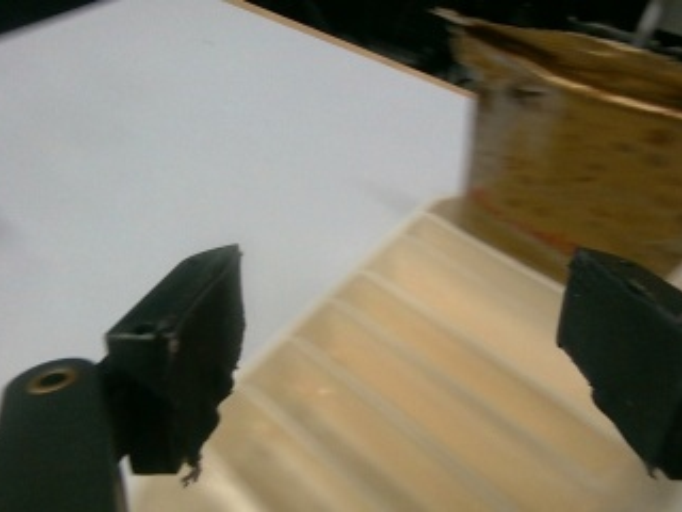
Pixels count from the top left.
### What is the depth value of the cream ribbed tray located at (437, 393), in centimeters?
Maybe 23.5 cm.

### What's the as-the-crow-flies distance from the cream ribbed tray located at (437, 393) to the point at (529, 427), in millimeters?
Just about 46 mm.

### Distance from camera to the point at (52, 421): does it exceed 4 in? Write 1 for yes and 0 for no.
0

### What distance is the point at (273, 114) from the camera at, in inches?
The depth is 16.0 in.

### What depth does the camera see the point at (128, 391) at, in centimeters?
Approximately 7.4 cm.

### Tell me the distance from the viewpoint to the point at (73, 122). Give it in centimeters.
Approximately 40.6 cm.

